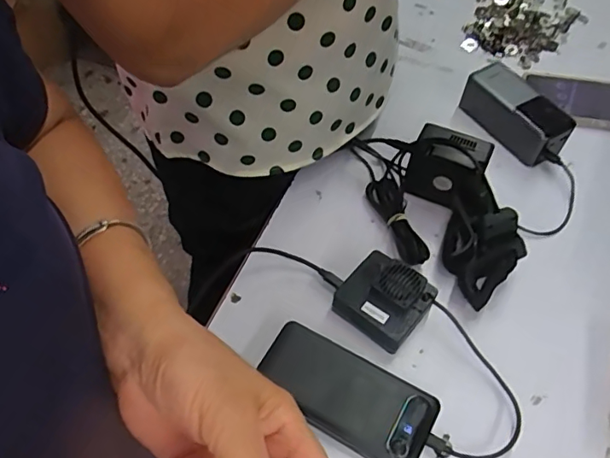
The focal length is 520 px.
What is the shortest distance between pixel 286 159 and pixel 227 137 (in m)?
0.068

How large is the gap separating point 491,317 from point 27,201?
0.451 meters

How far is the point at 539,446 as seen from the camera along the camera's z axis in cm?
45.4

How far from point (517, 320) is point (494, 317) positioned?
2.3 cm

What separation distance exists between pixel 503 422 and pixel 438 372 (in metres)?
0.068

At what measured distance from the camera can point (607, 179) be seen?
64.8 centimetres

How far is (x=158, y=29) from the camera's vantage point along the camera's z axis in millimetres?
345

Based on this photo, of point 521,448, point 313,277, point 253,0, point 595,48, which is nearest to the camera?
point 253,0

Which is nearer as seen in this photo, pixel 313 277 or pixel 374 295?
pixel 374 295

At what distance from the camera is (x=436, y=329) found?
0.511m

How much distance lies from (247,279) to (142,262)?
271 mm

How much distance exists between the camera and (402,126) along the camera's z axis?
2.361ft

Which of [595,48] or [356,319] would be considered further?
[595,48]

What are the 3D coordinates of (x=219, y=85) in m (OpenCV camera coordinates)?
(-0.081, -0.135, 0.492)

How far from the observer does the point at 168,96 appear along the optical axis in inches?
20.03

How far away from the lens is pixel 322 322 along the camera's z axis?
532 millimetres

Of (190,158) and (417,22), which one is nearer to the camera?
(190,158)

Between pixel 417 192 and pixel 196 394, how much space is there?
44.2cm

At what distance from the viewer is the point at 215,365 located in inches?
9.40

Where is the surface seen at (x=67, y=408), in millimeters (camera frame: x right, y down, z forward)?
(-110, 83, 231)

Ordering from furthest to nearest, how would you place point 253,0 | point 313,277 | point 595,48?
1. point 595,48
2. point 313,277
3. point 253,0

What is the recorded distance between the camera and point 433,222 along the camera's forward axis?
0.593 meters

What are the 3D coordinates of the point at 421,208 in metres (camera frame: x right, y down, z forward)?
(0.132, -0.024, 0.605)
